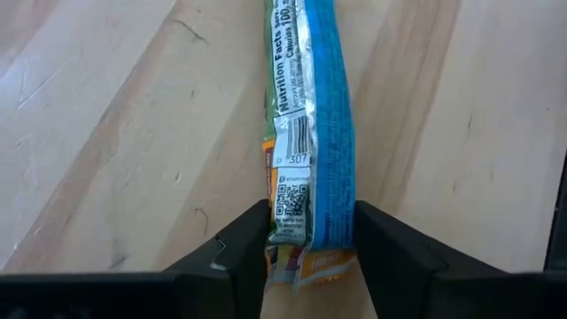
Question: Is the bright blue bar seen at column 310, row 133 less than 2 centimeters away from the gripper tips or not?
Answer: Nope

